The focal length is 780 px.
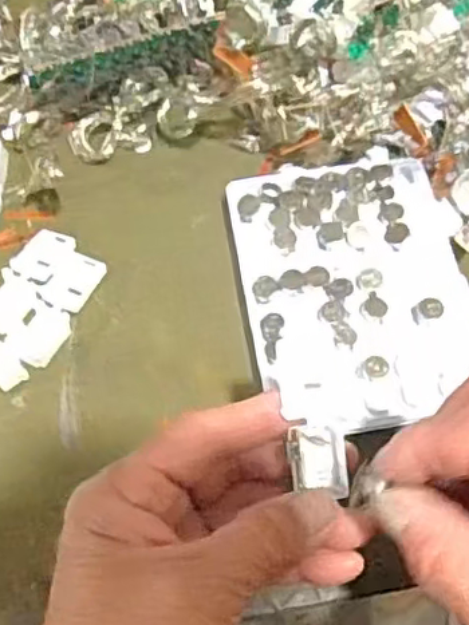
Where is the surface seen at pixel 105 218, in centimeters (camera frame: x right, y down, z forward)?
(-6.2, -4.5, 38.0)

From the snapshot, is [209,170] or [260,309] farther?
[209,170]

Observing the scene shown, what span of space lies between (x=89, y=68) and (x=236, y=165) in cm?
8.3

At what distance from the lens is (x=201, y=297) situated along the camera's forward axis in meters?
0.358

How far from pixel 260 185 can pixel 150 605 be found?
0.212 metres

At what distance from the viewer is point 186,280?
1.190ft

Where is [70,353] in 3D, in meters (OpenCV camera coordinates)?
(-0.072, 0.018, 0.344)

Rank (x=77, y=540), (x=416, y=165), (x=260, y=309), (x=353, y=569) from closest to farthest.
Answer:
(x=77, y=540)
(x=353, y=569)
(x=260, y=309)
(x=416, y=165)

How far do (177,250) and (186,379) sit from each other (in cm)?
6.7

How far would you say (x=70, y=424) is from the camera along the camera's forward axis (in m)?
0.330

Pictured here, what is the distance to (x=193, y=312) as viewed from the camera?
35.5 centimetres

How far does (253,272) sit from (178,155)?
85mm

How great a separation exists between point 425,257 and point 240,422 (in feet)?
0.458

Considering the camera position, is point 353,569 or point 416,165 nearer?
point 353,569

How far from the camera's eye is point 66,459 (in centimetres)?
32.4

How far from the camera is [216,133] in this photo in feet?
1.317

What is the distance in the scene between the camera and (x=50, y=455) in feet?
1.063

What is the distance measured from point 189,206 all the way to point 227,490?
16.1 centimetres

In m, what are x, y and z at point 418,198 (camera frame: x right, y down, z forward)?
(0.087, -0.053, 0.372)

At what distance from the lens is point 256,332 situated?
0.337 meters

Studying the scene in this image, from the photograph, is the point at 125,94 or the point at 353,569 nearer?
the point at 353,569

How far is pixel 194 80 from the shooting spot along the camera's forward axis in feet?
1.313

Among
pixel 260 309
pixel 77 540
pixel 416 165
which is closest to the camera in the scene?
pixel 77 540
